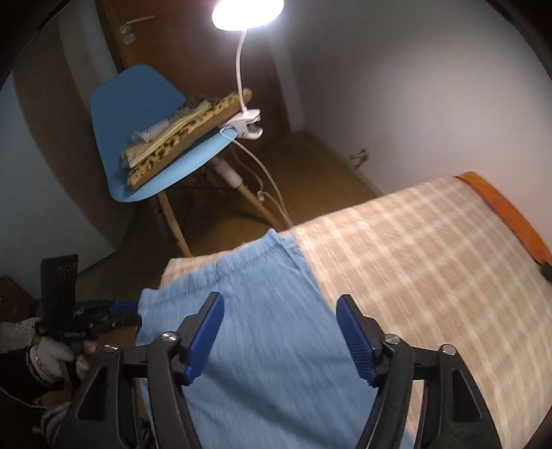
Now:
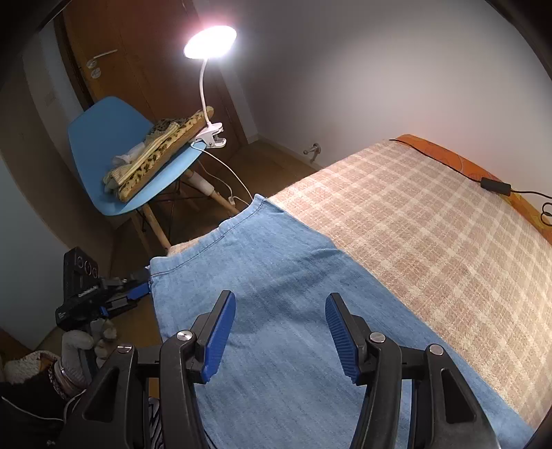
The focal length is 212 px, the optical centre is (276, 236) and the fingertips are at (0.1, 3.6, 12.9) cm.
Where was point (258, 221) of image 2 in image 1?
[264, 271]
